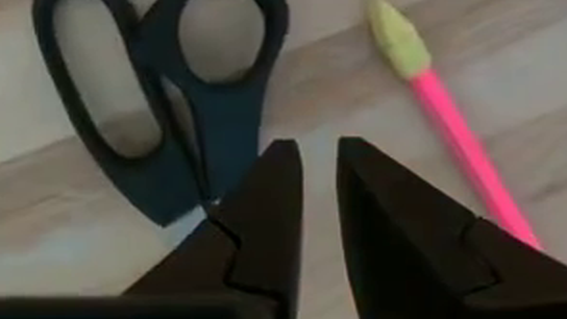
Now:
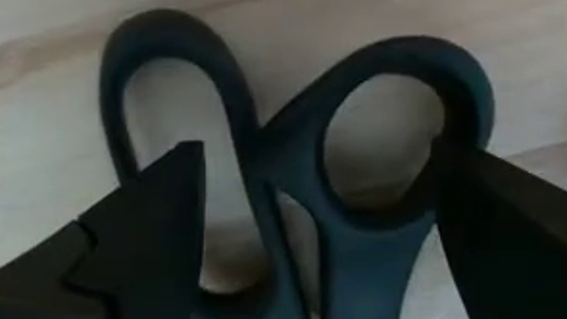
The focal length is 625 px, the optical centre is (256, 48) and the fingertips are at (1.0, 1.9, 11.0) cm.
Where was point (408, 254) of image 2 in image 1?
[255, 107]
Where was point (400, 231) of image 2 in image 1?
[238, 86]
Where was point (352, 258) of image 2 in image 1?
[212, 110]
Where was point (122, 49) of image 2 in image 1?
out of view
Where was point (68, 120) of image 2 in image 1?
[19, 48]
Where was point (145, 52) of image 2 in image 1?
out of view
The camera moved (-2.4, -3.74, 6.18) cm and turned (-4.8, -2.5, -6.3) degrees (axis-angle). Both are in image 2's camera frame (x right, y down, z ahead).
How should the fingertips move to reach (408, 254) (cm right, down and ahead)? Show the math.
In image 1: (255, 107)
Lens distortion: small
Corrected for the turn = (255, 107) rotated by (4.8, 2.5, 6.3) degrees = (279, 56)
Shift in y = 56 - 254 = -198 px
Pixels from centre = 56 - 48 = 8 px
Depth = (focal length × move down - pixels from centre × move ahead) / shift = (625 × (-3.74) - 8 × 6.18) / (-198) = (-2337.5 - 49.44) / (-198) = -2386.94 / (-198) = 12.1 cm
Right of the camera = (x - centre x) × depth / focal length = (408 - 256) × 12.1 / 625 = 2.9 cm
Down from the camera = (y - centre y) × depth / focal length = (254 - 48) × 12.1 / 625 = 4.0 cm
From the fingertips = (right, down, depth) - fingertips = (2.9, 4.0, 12.1) - (1.0, 1.9, 11.0) = (1.9, 2.1, 1.1) cm
Between the fingers? no
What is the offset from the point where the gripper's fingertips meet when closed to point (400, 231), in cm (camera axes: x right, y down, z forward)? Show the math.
In image 1: (238, 86)
Lens distortion: small
Corrected for the turn = (238, 86) rotated by (4.8, 2.5, 6.3) degrees = (264, 33)
Shift in y = 33 - 231 = -198 px
Pixels from centre = 33 - 48 = -15 px
Depth = (focal length × move down - pixels from centre × move ahead) / shift = (625 × (-3.74) - (-15) × 6.18) / (-198) = (-2337.5 - (-92.7)) / (-198) = -2244.8 / (-198) = 11.3 cm
Right of the camera = (x - centre x) × depth / focal length = (400 - 256) × 11.3 / 625 = 2.6 cm
Down from the camera = (y - centre y) × depth / focal length = (231 - 48) × 11.3 / 625 = 3.3 cm
From the fingertips = (right, down, depth) - fingertips = (2.6, 3.3, 11.3) - (1.0, 1.9, 11.0) = (1.6, 1.4, 0.3) cm
Between the fingers? maybe
